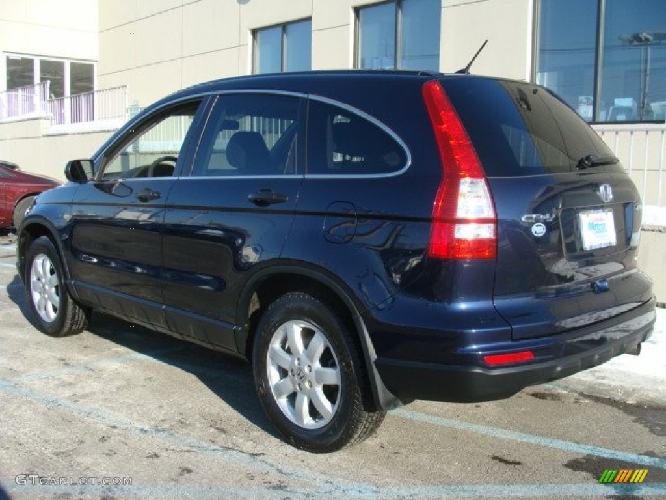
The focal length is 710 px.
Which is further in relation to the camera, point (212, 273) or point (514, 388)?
point (212, 273)

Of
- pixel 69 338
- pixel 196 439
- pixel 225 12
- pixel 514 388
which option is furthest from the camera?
pixel 225 12

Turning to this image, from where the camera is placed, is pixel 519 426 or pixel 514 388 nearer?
pixel 514 388

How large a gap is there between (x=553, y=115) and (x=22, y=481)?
10.7 ft

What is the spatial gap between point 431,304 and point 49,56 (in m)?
21.3

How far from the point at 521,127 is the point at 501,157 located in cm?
34

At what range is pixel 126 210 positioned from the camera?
189 inches

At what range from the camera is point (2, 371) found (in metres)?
5.08

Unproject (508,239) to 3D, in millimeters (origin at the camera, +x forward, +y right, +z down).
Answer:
(3119, 776, -44)

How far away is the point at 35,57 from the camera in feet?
69.6

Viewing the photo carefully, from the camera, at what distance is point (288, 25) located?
13711mm

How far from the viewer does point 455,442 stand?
396 cm

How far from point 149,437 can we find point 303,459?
91 centimetres

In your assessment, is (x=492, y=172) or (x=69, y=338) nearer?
(x=492, y=172)

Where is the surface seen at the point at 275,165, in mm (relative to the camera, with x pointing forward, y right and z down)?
(3898, -317, -468)

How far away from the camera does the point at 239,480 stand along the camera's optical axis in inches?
136

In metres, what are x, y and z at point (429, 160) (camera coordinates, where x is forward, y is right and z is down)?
(3.21, 0.44, -0.41)

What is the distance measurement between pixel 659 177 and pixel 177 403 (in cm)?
515

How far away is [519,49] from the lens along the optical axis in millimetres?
9680

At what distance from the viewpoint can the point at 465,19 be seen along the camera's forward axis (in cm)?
1031

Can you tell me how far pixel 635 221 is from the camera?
3936 mm

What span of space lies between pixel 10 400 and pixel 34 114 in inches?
638

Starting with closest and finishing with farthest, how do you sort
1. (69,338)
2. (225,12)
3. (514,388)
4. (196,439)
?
(514,388) < (196,439) < (69,338) < (225,12)
